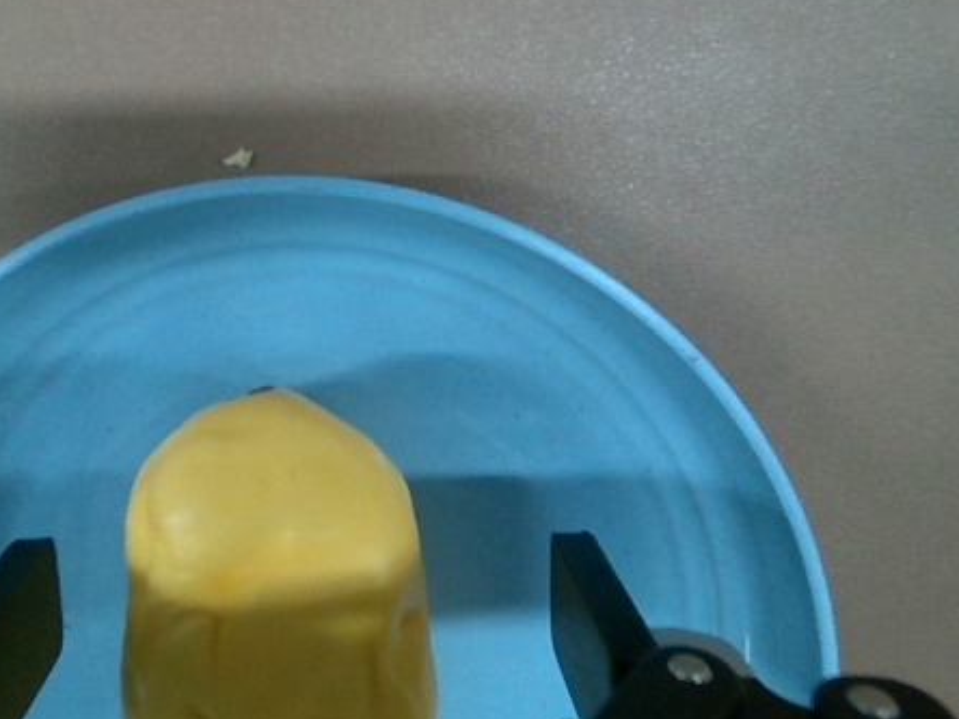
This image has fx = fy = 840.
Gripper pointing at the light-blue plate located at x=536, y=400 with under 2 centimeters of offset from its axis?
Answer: no
